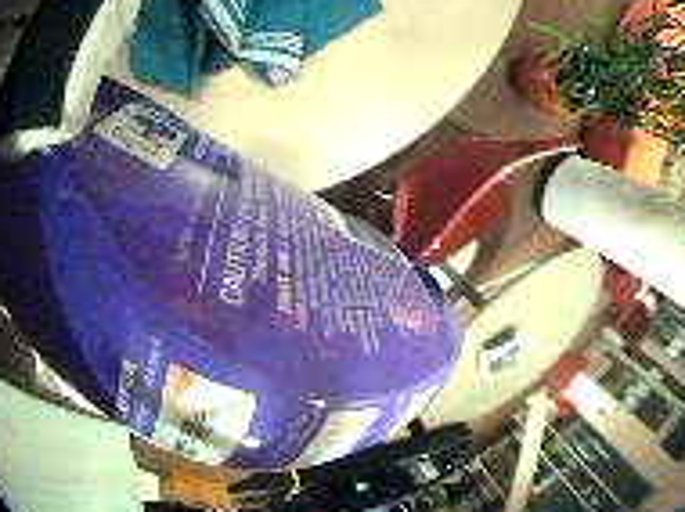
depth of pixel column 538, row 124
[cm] Pixel column 538, row 124 is at a depth of 121.7 centimeters.
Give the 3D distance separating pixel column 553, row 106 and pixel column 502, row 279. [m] distance from pixel column 553, row 106 to pixel column 502, row 279 is roughly 1.304 meters
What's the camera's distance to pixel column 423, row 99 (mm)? Pixel column 423, row 99 appears at a camera distance of 349 millimeters.
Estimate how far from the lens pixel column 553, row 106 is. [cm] The camera is separated from pixel column 553, row 106 by 87.6 centimeters.
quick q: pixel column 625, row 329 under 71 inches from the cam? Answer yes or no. No
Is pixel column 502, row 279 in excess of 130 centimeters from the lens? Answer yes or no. Yes
